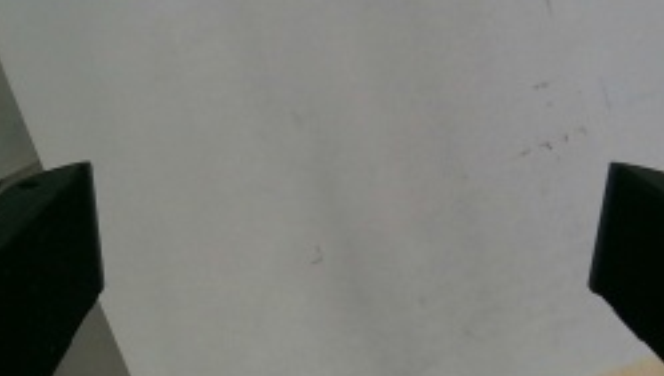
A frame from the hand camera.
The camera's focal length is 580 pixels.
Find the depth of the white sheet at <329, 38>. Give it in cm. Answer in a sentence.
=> From the viewpoint of this photo, the white sheet at <329, 38> is 25.4 centimeters away.
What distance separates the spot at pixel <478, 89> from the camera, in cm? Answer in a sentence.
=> The estimated depth of the spot at pixel <478, 89> from the camera is 26.5 centimeters.
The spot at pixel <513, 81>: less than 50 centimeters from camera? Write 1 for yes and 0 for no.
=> 1
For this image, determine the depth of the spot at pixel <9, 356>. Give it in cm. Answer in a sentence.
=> The depth of the spot at pixel <9, 356> is 7.0 centimeters.
